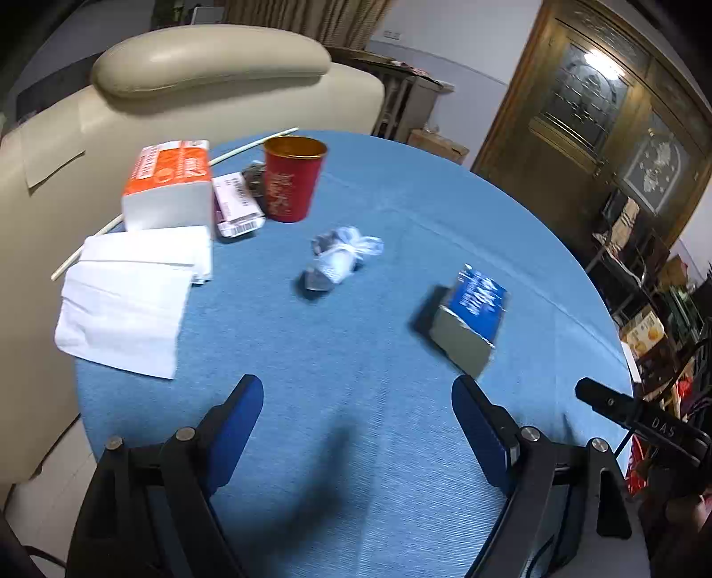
How much farther into the scene does pixel (527, 118) lie than the blue carton at (470, 320)? I need it in cm.
~141.0 cm.
Tell me how far into the scene the blue-covered desk at (356, 423) sits, measured from the camera. I need it in cm.
~17.1 cm.
Which one is closer to the lens, pixel (313, 371) or pixel (223, 513), in this image?
Pixel (223, 513).
At which pixel can you see an orange tissue pack, and how far away, in cm?
(171, 187), 17.6 cm
How far back from the lens is the small labelled packet at (238, 205)? I need it in cm.
~26.0 cm.
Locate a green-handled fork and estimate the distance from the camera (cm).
I don't see a green-handled fork.
